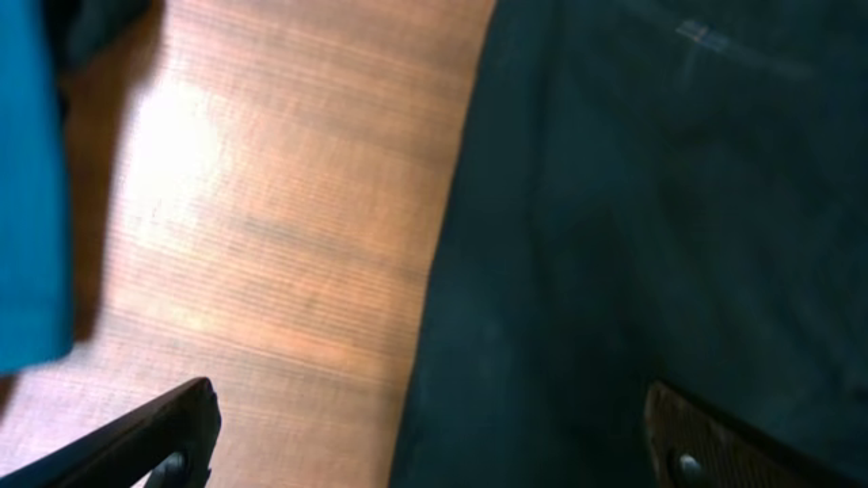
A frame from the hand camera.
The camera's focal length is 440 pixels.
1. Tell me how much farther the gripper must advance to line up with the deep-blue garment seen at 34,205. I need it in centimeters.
About 7.1 centimeters.
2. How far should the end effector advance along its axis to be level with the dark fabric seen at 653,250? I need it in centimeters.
Looks like 12.2 centimeters.
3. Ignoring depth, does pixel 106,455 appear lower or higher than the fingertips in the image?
Pixel 106,455 is lower in the image.
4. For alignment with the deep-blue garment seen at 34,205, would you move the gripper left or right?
My answer: left.
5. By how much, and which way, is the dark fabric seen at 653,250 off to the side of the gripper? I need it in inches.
4.2 inches right or so.
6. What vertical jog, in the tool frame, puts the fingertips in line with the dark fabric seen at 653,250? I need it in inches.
It's 1.0 inches down in the gripper's frame.
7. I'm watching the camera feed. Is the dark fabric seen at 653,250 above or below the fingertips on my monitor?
In the picture, the dark fabric seen at 653,250 is above the fingertips.
